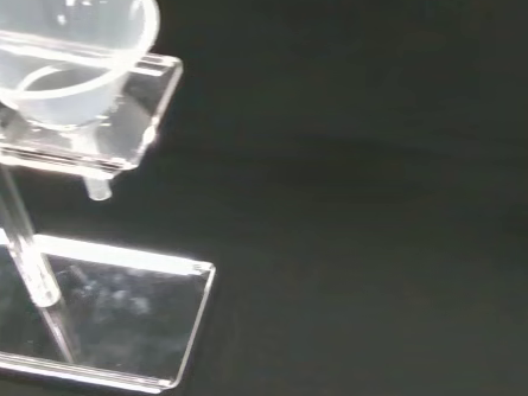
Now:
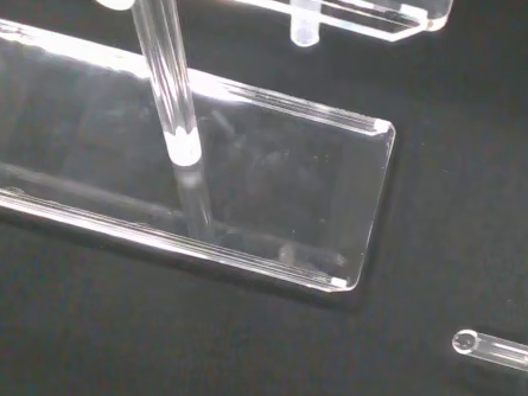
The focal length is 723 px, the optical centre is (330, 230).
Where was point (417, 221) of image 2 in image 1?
[230, 332]
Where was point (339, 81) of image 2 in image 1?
[174, 236]
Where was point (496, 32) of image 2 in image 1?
[295, 194]
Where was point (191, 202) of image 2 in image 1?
[50, 333]
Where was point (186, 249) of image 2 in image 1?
[43, 369]
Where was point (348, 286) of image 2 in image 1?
[171, 384]
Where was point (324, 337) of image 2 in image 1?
out of view
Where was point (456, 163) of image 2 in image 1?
[262, 287]
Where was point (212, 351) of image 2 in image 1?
out of view
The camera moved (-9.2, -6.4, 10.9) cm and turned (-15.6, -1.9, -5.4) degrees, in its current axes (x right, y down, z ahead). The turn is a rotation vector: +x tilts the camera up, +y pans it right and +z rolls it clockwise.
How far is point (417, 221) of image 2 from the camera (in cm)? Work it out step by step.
In image 1: (230, 332)
Lens distortion: small
Corrected for the turn = (230, 332) rotated by (15.6, 1.9, 5.4) degrees = (255, 125)
Shift in x = 255 - 417 = -162 px
Pixels from centre = 255 - 330 = -75 px
Depth = (focal length * move right - pixels from centre * move ahead) / shift = (723 * (-9.2) - (-75) * 10.9) / (-162) = (-6651.6 - (-817.5)) / (-162) = -5834.1 / (-162) = 36.0 cm
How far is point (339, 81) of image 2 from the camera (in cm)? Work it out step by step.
In image 1: (174, 236)
Lens distortion: small
Corrected for the turn = (174, 236) rotated by (15.6, 1.9, 5.4) degrees = (203, 21)
Shift in x = 203 - 339 = -136 px
Pixels from centre = 203 - 330 = -127 px
Depth = (focal length * move right - pixels from centre * move ahead) / shift = (723 * (-9.2) - (-127) * 10.9) / (-136) = (-6651.6 - (-1384.3)) / (-136) = -5267.3 / (-136) = 38.7 cm
